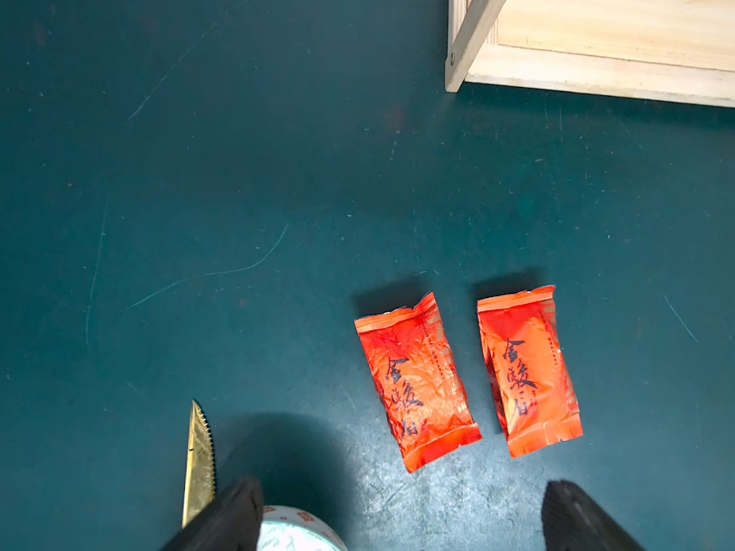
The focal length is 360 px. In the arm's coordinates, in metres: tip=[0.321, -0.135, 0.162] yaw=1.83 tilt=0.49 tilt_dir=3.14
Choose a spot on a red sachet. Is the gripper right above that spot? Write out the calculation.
Red sachet: pixel (407, 349)
Where the gripper would land: (375, 384)
Gap right in the picture ≈ 0.020 m
Gap up in the picture ≈ 0.020 m
Picture right, in the arm's axes = (cos(yaw), sin(yaw)) = (cos(1.83), sin(1.83)) = (-0.256, 0.967)
Picture up, in the arm's axes = (-sin(yaw), cos(yaw)) = (-0.967, -0.256)
Move = gap right · picture right + gap up · picture up = 0.020 · (-0.256, 0.967) + 0.020 · (-0.967, -0.256) = (-0.024, 0.014) m
New position = tip + move = (0.321, -0.135) + (-0.024, 0.014) = (0.297, -0.121) m
Length of the move = √((-0.024)² + 0.014²) = 0.028 m
Lined up (within 0.02 m)? 0.028 ≥ 0.02, so no
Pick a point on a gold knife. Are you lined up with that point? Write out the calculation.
Gold knife: pixel (199, 440)
Where the gripper would land: (375, 384)
Gap right in the picture ≈ -0.112 m
Gap up in the picture ≈ -0.036 m
Picture right, in the arm's axes = (cos(yaw), sin(yaw)) = (cos(1.83), sin(1.83)) = (-0.256, 0.967)
Picture up, in the arm's axes = (-sin(yaw), cos(yaw)) = (-0.967, -0.256)
Move = gap right · picture right + gap up · picture up = -0.112 · (-0.256, 0.967) + (-0.036) · (-0.967, -0.256) = (0.063, -0.099) m
New position = tip + move = (0.321, -0.135) + (0.063, -0.099) = (0.384, -0.234) m
Length of the move = √(0.063² + (-0.099)²) = 0.117 m
Lined up (within 0.02 m)? 0.117 ≥ 0.02, so no
